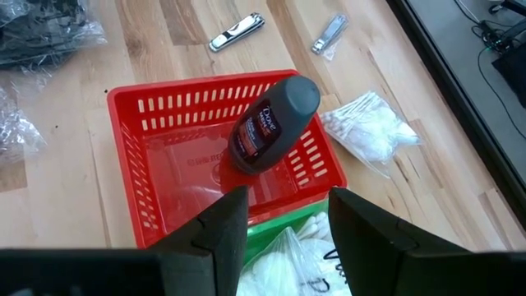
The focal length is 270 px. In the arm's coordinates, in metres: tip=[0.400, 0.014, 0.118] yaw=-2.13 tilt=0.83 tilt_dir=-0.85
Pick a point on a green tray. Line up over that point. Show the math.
Green tray: at (261, 233)
Spot straight below the gripper: (228, 233)
Offset right in the picture ~ 0.012 m
Offset up in the picture ~ -0.006 m
Picture right, in the arm's axes = (cos(yaw), sin(yaw)) = (cos(-2.13), sin(-2.13)) = (-0.531, -0.848)
Picture up, in the arm's axes = (-sin(yaw), cos(yaw)) = (0.848, -0.531)
Move = offset right * picture right + offset up * picture up = 0.012 * (-0.531, -0.848) + (-0.006) * (0.848, -0.531) = (-0.011, -0.007) m
New position = tip + move = (0.400, 0.014) + (-0.011, -0.007) = (0.389, 0.007) m
Length of the move = sqrt((-0.011)**2 + (-0.007)**2) = 0.013 m
Lined up before the move (within 0.02 m)? 0.013 < 0.02, so yes
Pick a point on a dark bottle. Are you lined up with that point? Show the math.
Dark bottle: at (273, 122)
Spot straight below the gripper: (228, 233)
Offset right in the picture ~ 0.007 m
Offset up in the picture ~ 0.058 m
Picture right, in the arm's axes = (cos(yaw), sin(yaw)) = (cos(-2.13), sin(-2.13)) = (-0.531, -0.848)
Picture up, in the arm's axes = (-sin(yaw), cos(yaw)) = (0.848, -0.531)
Move = offset right * picture right + offset up * picture up = 0.007 * (-0.531, -0.848) + 0.058 * (0.848, -0.531) = (0.045, -0.037) m
New position = tip + move = (0.400, 0.014) + (0.045, -0.037) = (0.445, -0.023) m
Length of the move = sqrt(0.045**2 + (-0.037)**2) = 0.058 m
Lined up (within 0.02 m)? 0.058 >= 0.02, so no
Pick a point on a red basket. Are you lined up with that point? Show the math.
Red basket: at (174, 117)
Spot straight below the gripper: (228, 233)
Offset right in the picture ~ -0.056 m
Offset up in the picture ~ 0.089 m
Picture right, in the arm's axes = (cos(yaw), sin(yaw)) = (cos(-2.13), sin(-2.13)) = (-0.531, -0.848)
Picture up, in the arm's axes = (-sin(yaw), cos(yaw)) = (0.848, -0.531)
Move = offset right * picture right + offset up * picture up = -0.056 * (-0.531, -0.848) + 0.089 * (0.848, -0.531) = (0.105, 0.000) m
New position = tip + move = (0.400, 0.014) + (0.105, 0.000) = (0.505, 0.014) m
Length of the move = sqrt(0.105**2 + 0.000**2) = 0.105 m
Lined up (within 0.02 m)? 0.105 >= 0.02, so no
